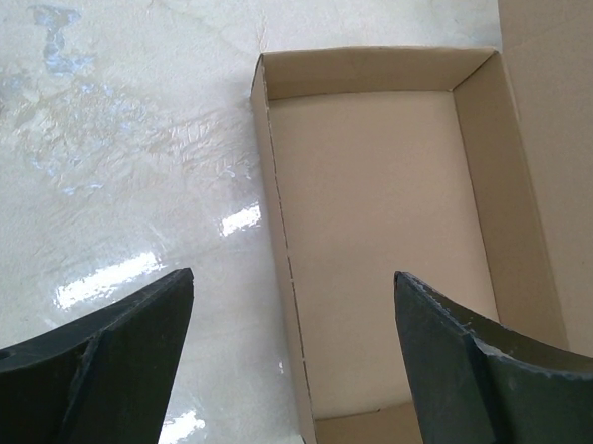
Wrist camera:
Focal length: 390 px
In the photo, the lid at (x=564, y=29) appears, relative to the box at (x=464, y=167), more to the right.
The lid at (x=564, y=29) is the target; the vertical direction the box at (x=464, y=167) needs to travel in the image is up.
